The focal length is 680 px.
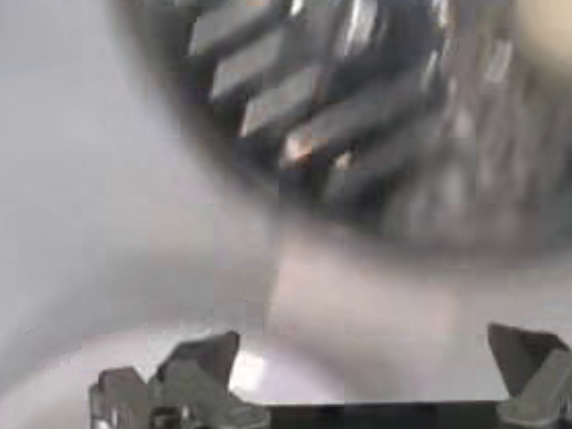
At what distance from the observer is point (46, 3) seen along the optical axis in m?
0.48

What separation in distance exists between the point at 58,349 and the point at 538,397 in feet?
1.25

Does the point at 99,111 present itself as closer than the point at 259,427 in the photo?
No

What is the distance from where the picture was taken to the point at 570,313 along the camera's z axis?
19.06 inches

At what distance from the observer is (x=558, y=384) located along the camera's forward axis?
16.8cm

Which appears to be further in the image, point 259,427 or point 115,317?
point 115,317

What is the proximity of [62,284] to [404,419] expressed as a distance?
0.36 m

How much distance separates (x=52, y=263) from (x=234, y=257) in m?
0.12

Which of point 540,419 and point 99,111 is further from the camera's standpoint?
point 99,111

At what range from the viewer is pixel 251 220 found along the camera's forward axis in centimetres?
48.0

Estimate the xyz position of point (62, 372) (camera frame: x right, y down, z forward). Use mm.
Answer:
(-141, 100, 450)

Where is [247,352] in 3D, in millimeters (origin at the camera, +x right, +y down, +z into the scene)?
(-25, 92, 464)

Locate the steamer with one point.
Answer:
(306,76)

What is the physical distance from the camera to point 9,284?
47.4 cm

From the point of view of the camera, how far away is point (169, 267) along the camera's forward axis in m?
0.48

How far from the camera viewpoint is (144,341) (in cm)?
45.9

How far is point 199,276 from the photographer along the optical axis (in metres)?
0.48

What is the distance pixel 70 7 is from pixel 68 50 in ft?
0.10
